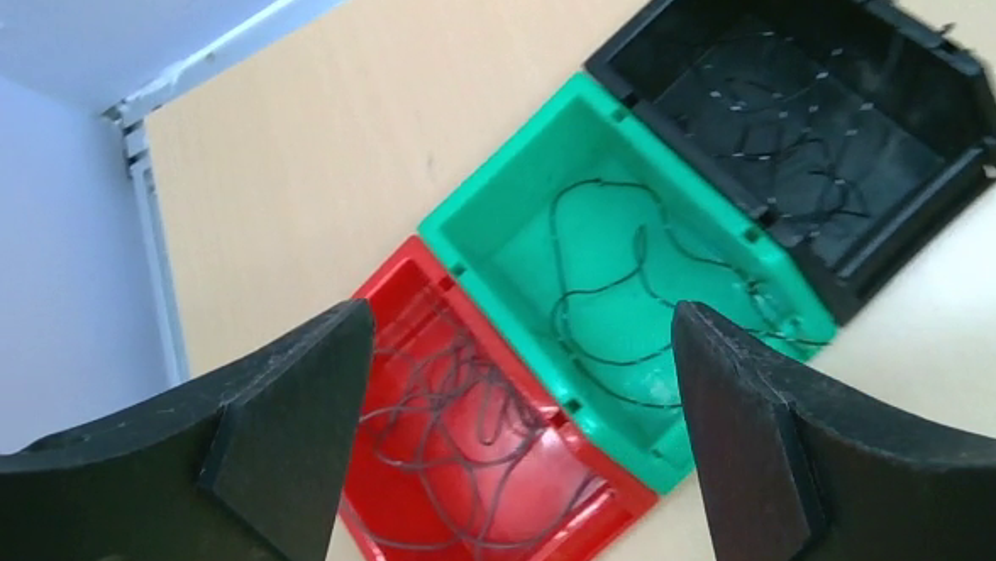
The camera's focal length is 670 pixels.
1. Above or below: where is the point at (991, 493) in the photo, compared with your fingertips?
Below
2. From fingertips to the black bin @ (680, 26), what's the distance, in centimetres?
26.2 centimetres
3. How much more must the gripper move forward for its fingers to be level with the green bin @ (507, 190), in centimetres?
17.0 centimetres
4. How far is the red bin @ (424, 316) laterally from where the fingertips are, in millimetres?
Left 67 millimetres
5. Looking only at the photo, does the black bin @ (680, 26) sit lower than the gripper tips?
No
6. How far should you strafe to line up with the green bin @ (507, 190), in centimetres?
Left 1.5 centimetres
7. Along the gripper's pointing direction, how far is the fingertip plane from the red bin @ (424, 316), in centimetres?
13.5 centimetres
